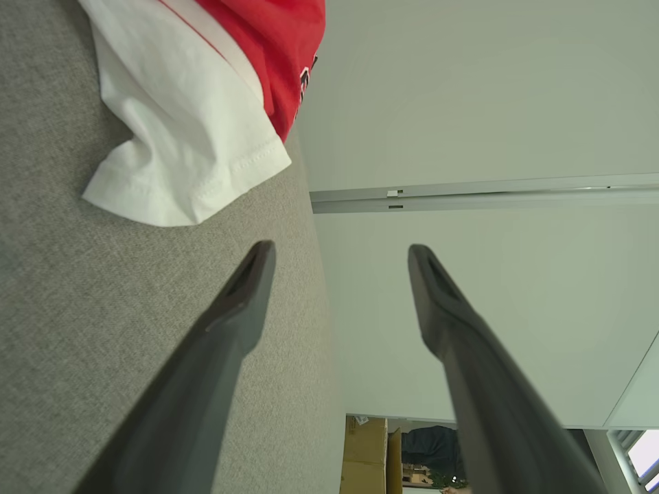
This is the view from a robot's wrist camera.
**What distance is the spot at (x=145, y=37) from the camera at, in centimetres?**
11.8 centimetres.

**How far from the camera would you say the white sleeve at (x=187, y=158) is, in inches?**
5.3 inches.

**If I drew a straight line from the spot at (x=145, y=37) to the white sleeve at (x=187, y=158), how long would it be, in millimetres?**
45 millimetres.

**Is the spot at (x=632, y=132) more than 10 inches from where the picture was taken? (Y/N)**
Y.

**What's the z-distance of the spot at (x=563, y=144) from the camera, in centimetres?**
61.9 centimetres.

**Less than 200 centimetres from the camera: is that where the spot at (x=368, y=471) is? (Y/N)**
Y.

